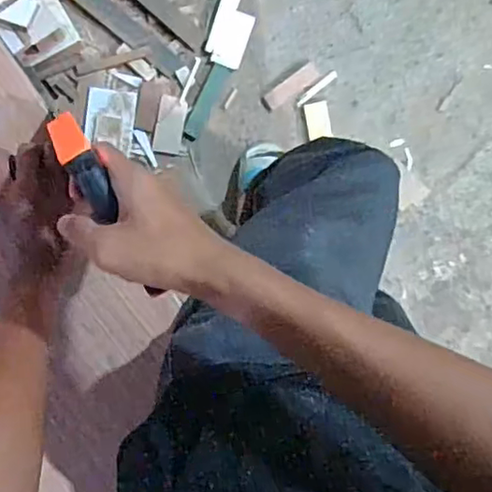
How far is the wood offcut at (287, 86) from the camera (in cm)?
131.0
